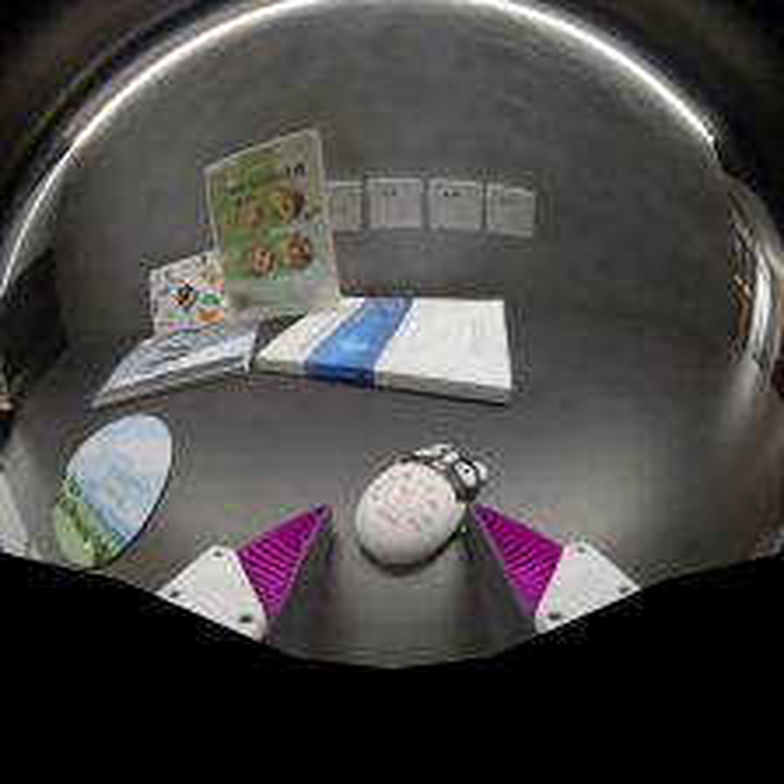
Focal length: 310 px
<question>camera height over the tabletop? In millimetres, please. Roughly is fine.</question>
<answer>180 millimetres.</answer>
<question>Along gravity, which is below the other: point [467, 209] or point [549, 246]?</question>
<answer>Point [549, 246].</answer>
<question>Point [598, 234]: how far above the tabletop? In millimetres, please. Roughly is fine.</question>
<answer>183 millimetres.</answer>
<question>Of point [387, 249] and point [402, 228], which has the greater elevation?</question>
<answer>Point [402, 228].</answer>
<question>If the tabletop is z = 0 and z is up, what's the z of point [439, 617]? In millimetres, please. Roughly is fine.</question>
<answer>0 millimetres.</answer>
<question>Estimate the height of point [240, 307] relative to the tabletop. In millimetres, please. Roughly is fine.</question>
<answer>42 millimetres.</answer>
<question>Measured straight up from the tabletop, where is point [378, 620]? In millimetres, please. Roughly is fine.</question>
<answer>0 millimetres.</answer>
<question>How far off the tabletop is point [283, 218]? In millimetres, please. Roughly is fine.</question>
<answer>185 millimetres.</answer>
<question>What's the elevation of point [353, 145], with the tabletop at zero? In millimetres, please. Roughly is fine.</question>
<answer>312 millimetres.</answer>
